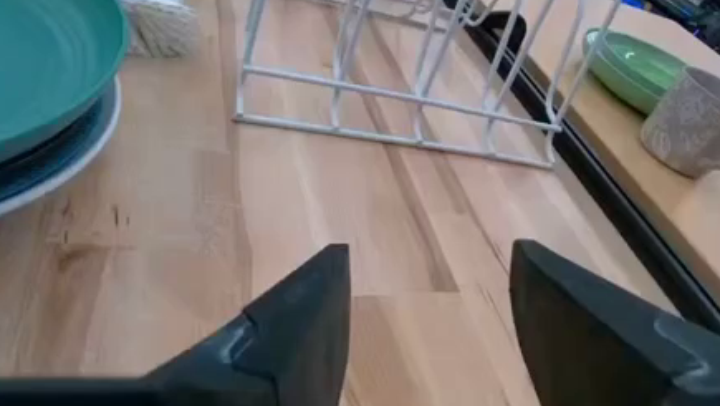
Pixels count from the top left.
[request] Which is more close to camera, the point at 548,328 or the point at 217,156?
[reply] The point at 548,328.
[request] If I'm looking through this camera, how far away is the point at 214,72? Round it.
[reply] 41 cm.
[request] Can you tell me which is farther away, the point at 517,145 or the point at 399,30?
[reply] The point at 399,30.
